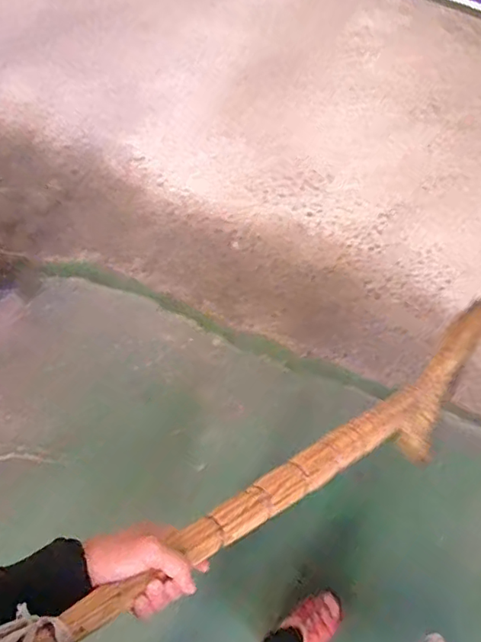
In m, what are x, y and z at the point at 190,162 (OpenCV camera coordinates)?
(-0.179, -0.554, 1.911)

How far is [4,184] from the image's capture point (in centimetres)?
197.5

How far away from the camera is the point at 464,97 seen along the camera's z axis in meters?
2.075

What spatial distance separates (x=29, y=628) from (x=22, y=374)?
139.6 cm

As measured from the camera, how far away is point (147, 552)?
427 mm

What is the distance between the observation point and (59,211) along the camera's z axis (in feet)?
6.371

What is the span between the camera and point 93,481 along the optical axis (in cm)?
155.9

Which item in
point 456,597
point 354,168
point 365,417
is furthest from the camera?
point 354,168

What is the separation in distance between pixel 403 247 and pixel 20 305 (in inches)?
49.09

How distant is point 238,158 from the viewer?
1930 mm

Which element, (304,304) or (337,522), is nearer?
(337,522)

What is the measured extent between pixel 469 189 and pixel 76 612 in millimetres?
1847

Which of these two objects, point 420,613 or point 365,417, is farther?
point 420,613

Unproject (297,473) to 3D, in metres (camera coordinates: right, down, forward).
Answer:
(0.064, 0.173, 0.580)

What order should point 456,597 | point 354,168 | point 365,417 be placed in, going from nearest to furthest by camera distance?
point 365,417 < point 456,597 < point 354,168

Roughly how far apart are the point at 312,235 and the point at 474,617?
1263 mm

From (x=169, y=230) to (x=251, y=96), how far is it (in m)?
0.635

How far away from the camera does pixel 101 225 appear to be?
74.51 inches

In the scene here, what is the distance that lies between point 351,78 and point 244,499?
1.952m

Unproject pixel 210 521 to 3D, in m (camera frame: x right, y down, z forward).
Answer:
(-0.029, 0.191, 0.488)

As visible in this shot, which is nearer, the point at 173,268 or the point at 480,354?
the point at 480,354

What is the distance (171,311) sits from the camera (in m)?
1.744

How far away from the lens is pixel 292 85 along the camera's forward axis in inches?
81.80
